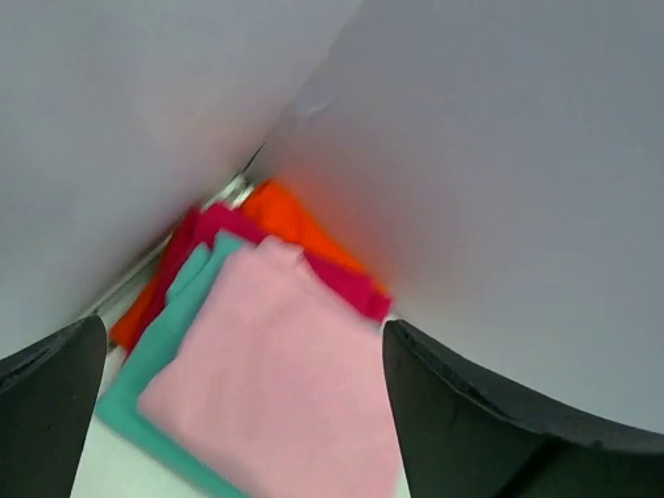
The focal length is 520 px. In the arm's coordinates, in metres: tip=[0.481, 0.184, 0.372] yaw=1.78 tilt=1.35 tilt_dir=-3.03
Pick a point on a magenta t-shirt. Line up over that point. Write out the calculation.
Magenta t-shirt: pixel (212, 228)
Where the gripper would land: (103, 444)
Error right in the picture ≈ 0.053 m
Error up in the picture ≈ 0.165 m
Picture right, in the arm's axes = (cos(yaw), sin(yaw)) = (cos(1.78), sin(1.78)) = (-0.208, 0.978)
Picture up, in the arm's axes = (-sin(yaw), cos(yaw)) = (-0.978, -0.208)
Move = error right × picture right + error up × picture up = 0.053 × (-0.208, 0.978) + 0.165 × (-0.978, -0.208) = (-0.172, 0.018) m
New position = tip + move = (0.481, 0.184) + (-0.172, 0.018) = (0.309, 0.202) m
Distance to move = √((-0.172)² + 0.018²) = 0.173 m
Lined up already (within 0.02 m)? 0.173 ≥ 0.02, so no
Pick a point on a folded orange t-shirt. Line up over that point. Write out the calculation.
Folded orange t-shirt: pixel (293, 212)
Where the gripper would land: (103, 444)
Error right in the picture ≈ 0.142 m
Error up in the picture ≈ 0.220 m
Picture right, in the arm's axes = (cos(yaw), sin(yaw)) = (cos(1.78), sin(1.78)) = (-0.208, 0.978)
Picture up, in the arm's axes = (-sin(yaw), cos(yaw)) = (-0.978, -0.208)
Move = error right × picture right + error up × picture up = 0.142 × (-0.208, 0.978) + 0.220 × (-0.978, -0.208) = (-0.245, 0.093) m
New position = tip + move = (0.481, 0.184) + (-0.245, 0.093) = (0.236, 0.277) m
Distance to move = √((-0.245)² + 0.093²) = 0.262 m
Lined up already (within 0.02 m)? 0.262 ≥ 0.02, so no
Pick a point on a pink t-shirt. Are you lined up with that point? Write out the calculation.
Pink t-shirt: pixel (287, 402)
Where the gripper would land: (103, 444)
Error right in the picture ≈ 0.112 m
Error up in the picture ≈ 0.025 m
Picture right, in the arm's axes = (cos(yaw), sin(yaw)) = (cos(1.78), sin(1.78)) = (-0.208, 0.978)
Picture up, in the arm's axes = (-sin(yaw), cos(yaw)) = (-0.978, -0.208)
Move = error right × picture right + error up × picture up = 0.112 × (-0.208, 0.978) + 0.025 × (-0.978, -0.208) = (-0.048, 0.104) m
New position = tip + move = (0.481, 0.184) + (-0.048, 0.104) = (0.433, 0.288) m
Distance to move = √((-0.048)² + 0.104²) = 0.115 m
Lined up (within 0.02 m)? 0.115 ≥ 0.02, so no
